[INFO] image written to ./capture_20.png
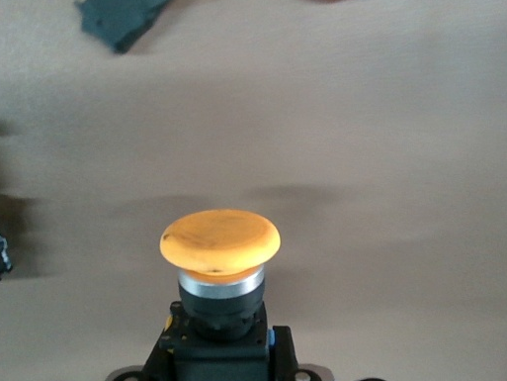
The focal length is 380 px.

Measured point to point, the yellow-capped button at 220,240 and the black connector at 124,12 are 91mm apart.
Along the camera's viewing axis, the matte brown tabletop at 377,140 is 170mm out.
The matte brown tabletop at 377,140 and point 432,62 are 38mm apart.
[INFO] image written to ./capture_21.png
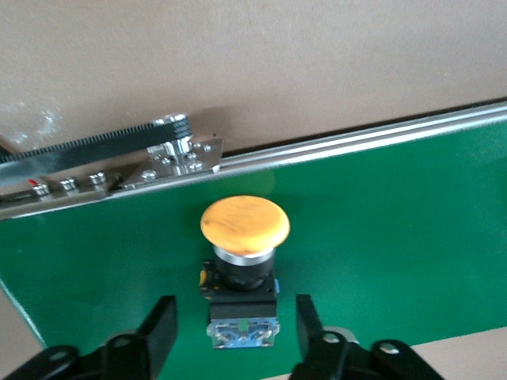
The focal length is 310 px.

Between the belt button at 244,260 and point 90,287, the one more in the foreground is the belt button at 244,260.
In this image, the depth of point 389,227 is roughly 170mm.
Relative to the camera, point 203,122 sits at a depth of 208mm.
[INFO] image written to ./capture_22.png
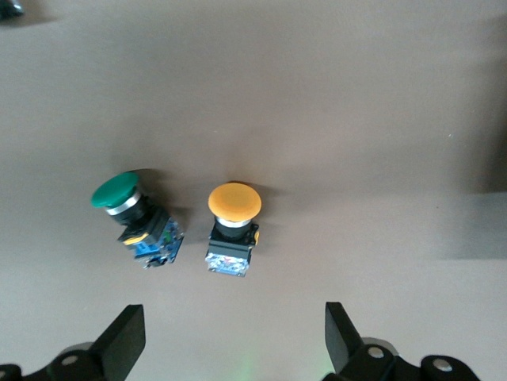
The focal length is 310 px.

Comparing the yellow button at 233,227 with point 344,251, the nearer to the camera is the yellow button at 233,227.
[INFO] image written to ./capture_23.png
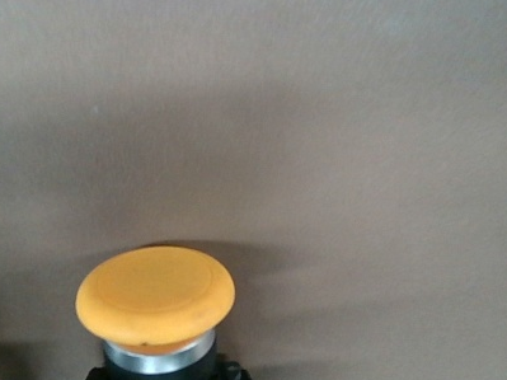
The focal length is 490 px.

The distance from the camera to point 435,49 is 126mm.
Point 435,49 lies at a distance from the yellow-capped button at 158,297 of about 90mm.
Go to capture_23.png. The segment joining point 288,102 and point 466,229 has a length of 61mm.
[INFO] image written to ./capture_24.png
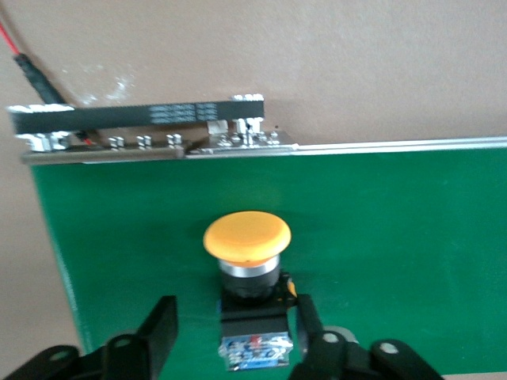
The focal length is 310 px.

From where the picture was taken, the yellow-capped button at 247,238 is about 144mm away.
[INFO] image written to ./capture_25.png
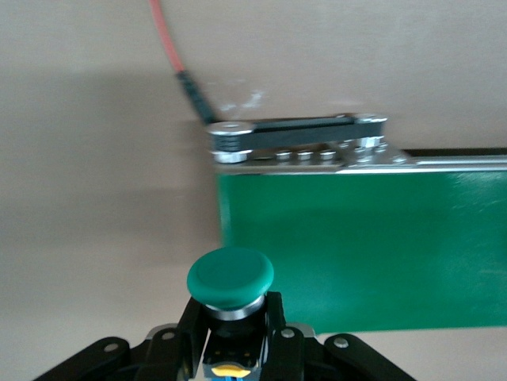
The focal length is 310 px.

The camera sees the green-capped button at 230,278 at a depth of 131mm.
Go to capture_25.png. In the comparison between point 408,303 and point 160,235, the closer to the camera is point 408,303.
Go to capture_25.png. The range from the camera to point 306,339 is 118mm.
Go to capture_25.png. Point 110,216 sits 283mm from the camera.
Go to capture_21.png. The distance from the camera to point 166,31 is 185mm.
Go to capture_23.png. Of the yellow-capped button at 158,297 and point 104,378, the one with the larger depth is point 104,378.
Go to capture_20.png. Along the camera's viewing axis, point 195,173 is 174mm out.
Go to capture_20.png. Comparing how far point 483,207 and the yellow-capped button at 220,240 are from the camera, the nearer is the yellow-capped button at 220,240.
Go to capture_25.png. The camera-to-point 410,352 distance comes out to 392mm.
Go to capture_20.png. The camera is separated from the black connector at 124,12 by 142mm.
